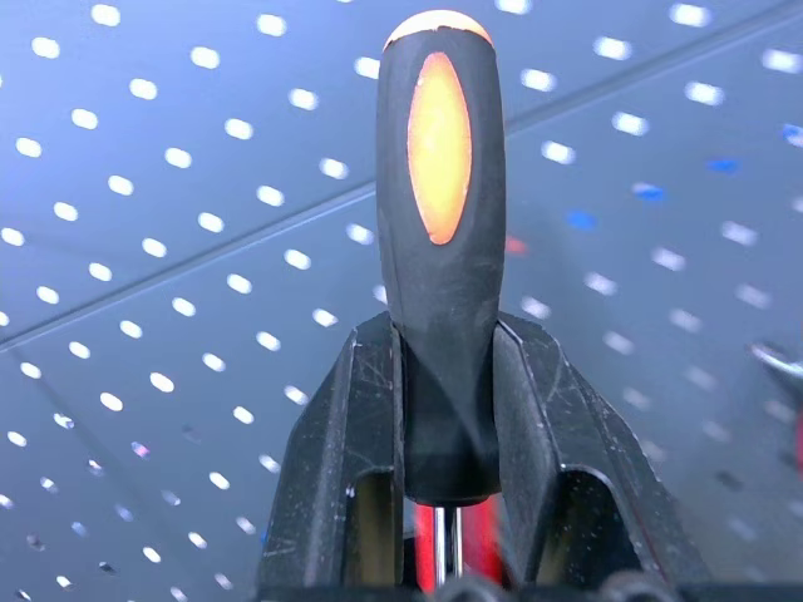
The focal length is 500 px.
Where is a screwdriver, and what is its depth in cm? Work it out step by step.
Location: (439, 100)
Endpoints: (387, 297), (498, 297)
Span in pixels = 498 - 387 = 111 px
Real span ≈ 2.0 cm
Depth = focal length × real span / span in pixels = 500 × 2.0 / 111 = 9.0 cm
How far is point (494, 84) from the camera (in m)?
0.087
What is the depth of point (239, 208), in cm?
19.2
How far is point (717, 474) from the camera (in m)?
0.203
